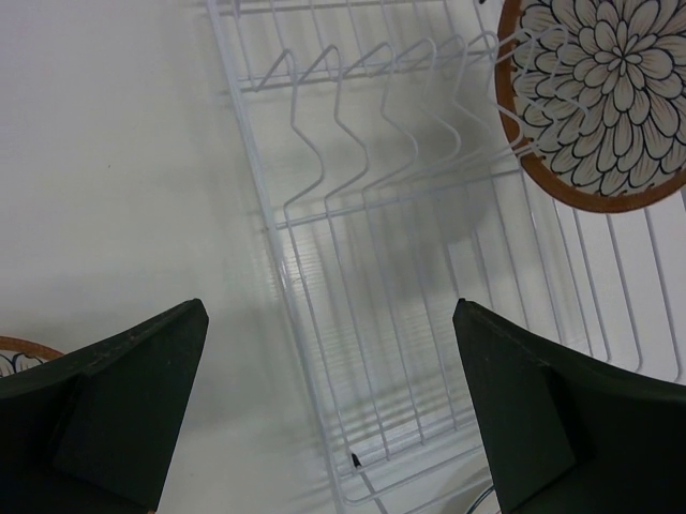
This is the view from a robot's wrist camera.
Prompt: Depth reading at point (349, 127) (cm)? Just the number.
Response: 33.6

Prompt: At what distance from the camera does point (49, 139) appear (cm)? Just the number.
Response: 27.4

Prompt: Camera-to-point (72, 472) range (cm)? Just the number.
Response: 7.7

